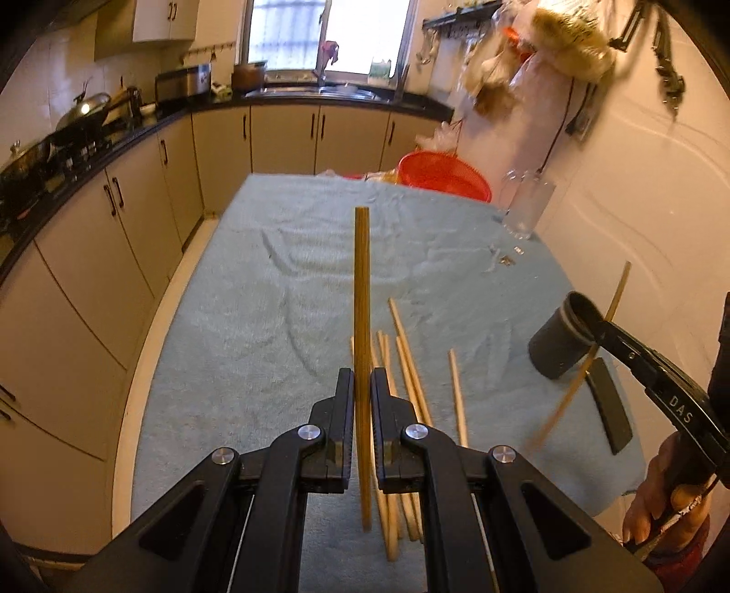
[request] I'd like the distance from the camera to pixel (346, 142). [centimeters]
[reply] The camera is 133.9 centimeters from pixel (346, 142).
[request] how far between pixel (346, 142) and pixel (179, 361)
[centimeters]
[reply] Looks like 143.6 centimeters.
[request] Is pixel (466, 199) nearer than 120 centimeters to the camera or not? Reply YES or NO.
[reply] YES
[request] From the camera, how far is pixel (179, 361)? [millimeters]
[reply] Approximately 257 millimeters.
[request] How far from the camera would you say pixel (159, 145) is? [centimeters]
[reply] It's 86.2 centimeters away.
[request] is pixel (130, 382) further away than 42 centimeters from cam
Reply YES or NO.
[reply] YES
